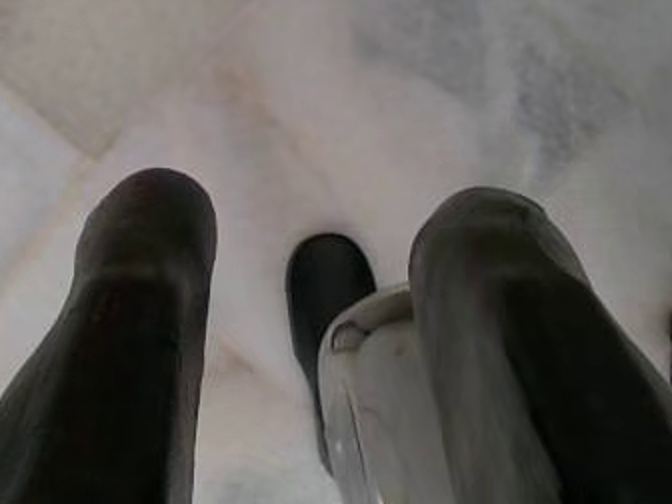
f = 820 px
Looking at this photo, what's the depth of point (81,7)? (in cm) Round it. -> The depth is 61 cm.
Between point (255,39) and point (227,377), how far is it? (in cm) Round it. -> approx 26 cm
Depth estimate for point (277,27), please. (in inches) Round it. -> Somewhere near 25 in.
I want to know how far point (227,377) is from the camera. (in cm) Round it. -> It's 64 cm away.
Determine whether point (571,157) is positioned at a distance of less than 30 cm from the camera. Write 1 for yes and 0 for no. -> 0
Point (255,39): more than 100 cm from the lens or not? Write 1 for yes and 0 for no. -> 0
